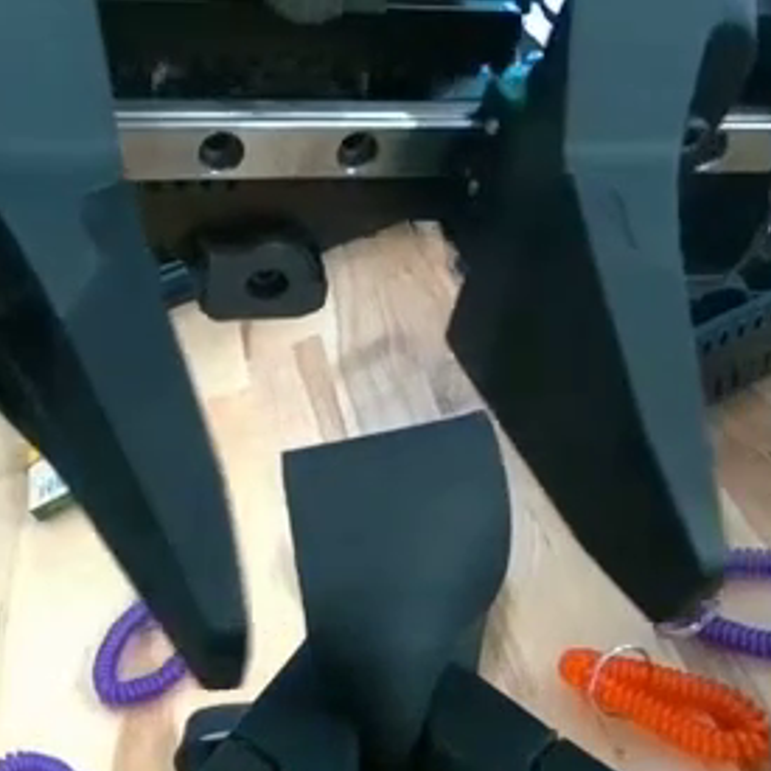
width of the orange coil located at x=682, y=707?
[A] 4.1 centimetres
[B] 2.2 centimetres
[C] 7.7 centimetres
[D] 14.6 centimetres
B
